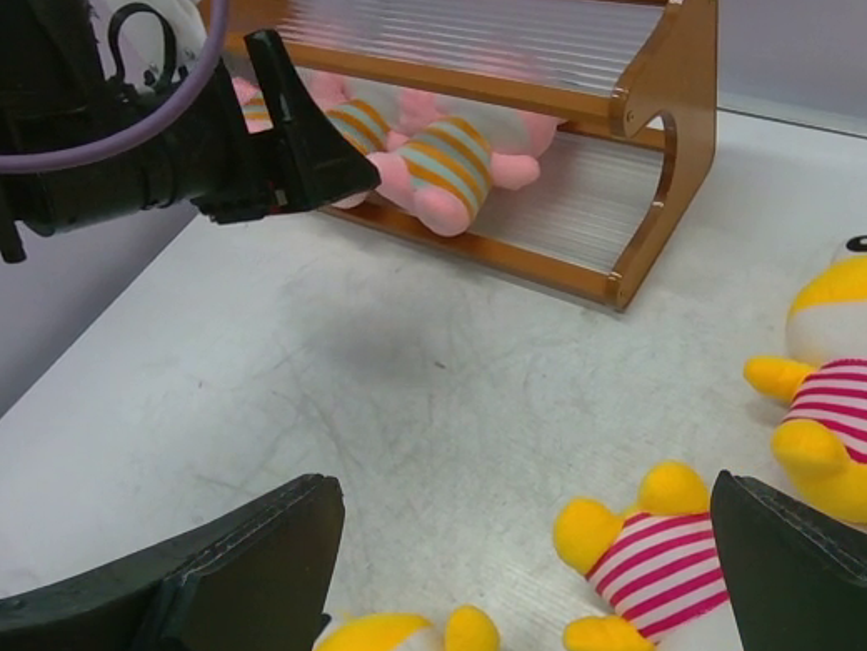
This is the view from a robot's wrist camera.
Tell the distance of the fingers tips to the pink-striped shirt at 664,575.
22.9 cm
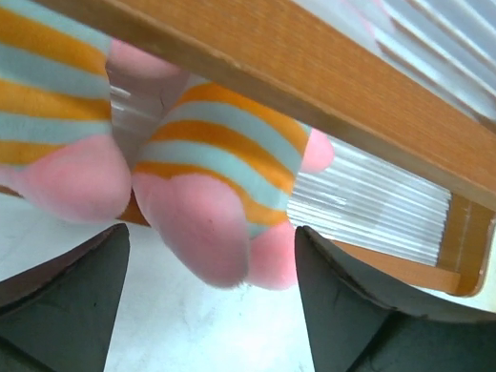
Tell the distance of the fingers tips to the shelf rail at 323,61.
8.9 cm
